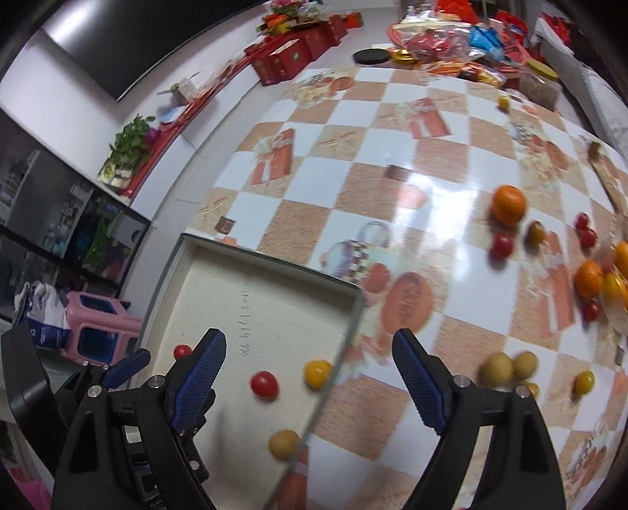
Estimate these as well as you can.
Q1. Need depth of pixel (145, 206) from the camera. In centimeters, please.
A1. 118.2 centimeters

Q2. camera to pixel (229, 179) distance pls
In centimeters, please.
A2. 30.3 centimeters

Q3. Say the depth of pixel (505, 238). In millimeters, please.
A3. 149 millimeters

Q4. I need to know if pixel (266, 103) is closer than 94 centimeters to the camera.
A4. no

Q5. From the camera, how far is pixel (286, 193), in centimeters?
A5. 26.5 centimeters

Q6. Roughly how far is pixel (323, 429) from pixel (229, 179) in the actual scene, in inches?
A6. 12.3 inches

